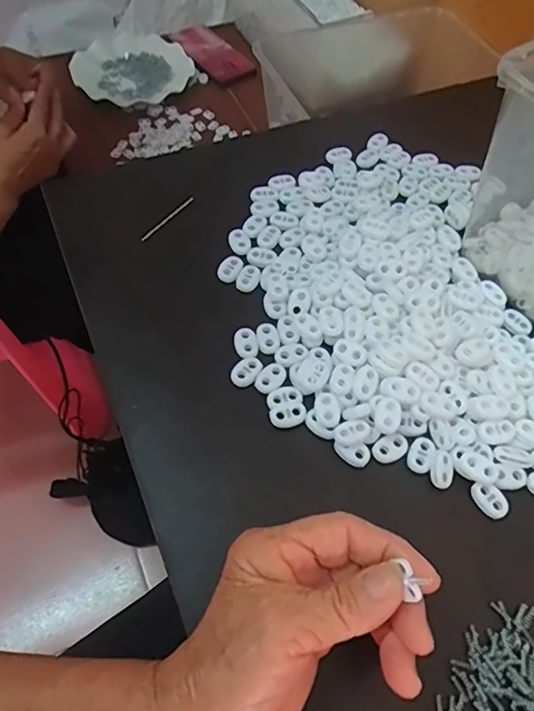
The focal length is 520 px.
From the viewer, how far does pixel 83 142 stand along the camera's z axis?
703 mm

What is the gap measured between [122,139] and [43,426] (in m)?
0.648

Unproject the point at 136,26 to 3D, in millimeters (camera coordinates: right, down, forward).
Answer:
(-326, -823, 1307)

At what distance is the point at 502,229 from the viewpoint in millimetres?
404

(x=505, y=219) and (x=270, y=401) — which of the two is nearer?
(x=270, y=401)

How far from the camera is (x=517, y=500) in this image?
1.002 feet

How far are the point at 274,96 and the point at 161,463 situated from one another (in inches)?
24.94

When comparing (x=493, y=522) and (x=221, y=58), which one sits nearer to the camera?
(x=493, y=522)

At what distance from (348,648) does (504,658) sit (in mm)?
80

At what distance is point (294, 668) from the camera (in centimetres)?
20.6

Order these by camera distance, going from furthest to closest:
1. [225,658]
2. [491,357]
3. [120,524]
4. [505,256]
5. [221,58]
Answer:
[120,524] → [221,58] → [505,256] → [491,357] → [225,658]

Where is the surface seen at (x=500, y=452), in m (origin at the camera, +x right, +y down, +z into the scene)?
(0.141, 0.058, 0.316)

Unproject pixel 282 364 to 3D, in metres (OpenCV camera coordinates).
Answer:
(0.010, 0.006, 0.343)

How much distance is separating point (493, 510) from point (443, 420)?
5.8cm

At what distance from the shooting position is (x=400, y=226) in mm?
391

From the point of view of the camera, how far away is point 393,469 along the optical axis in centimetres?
31.4

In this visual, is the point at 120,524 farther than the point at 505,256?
Yes

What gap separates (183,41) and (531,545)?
94.8 centimetres

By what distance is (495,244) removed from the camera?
1.295ft

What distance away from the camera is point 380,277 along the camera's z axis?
36.7cm

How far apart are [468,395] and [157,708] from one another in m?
0.238

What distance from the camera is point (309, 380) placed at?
12.91 inches

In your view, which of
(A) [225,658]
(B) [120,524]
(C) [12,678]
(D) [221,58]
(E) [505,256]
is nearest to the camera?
(A) [225,658]
